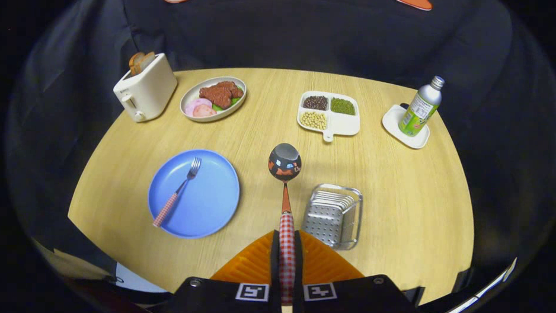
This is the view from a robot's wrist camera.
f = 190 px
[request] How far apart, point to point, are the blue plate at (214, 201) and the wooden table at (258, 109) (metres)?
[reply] approx. 0.290 m
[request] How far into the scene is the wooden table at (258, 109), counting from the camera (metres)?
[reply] approx. 0.494 m
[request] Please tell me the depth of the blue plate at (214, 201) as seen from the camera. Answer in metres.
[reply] approx. 0.341 m
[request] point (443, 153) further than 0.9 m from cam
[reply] no
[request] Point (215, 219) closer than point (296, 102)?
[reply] yes
